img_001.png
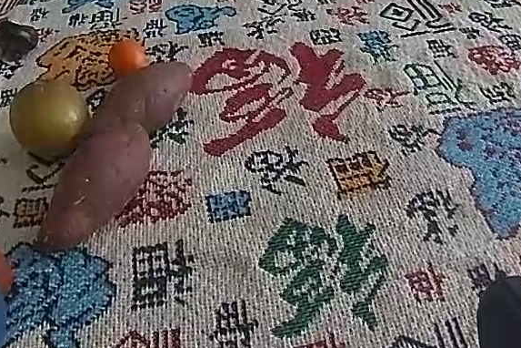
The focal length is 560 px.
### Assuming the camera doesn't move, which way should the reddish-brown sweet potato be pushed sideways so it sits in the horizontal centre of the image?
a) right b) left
a

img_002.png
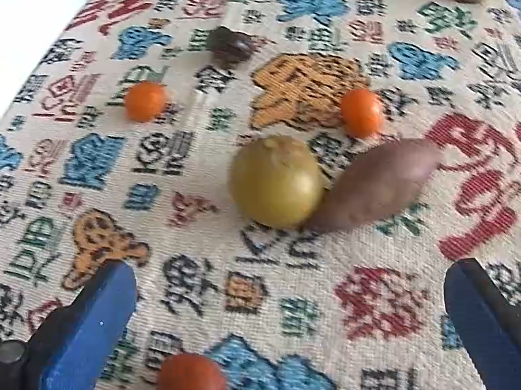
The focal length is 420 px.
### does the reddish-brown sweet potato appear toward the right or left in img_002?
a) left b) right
b

